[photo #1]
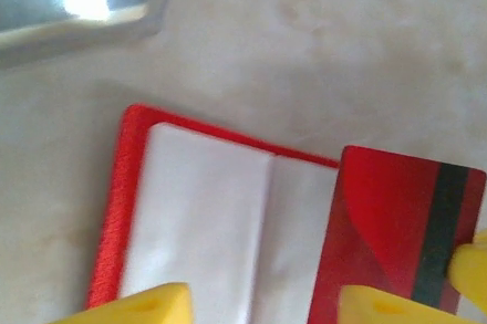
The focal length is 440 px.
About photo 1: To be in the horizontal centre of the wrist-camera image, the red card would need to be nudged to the left.
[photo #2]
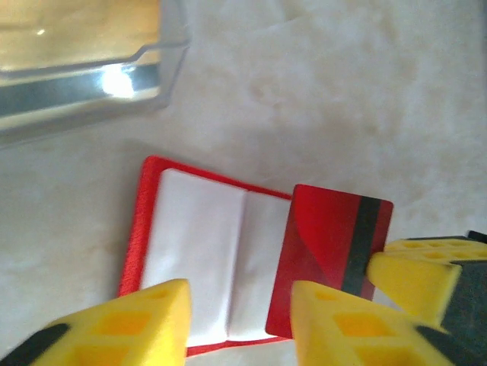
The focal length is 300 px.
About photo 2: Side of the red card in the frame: right.
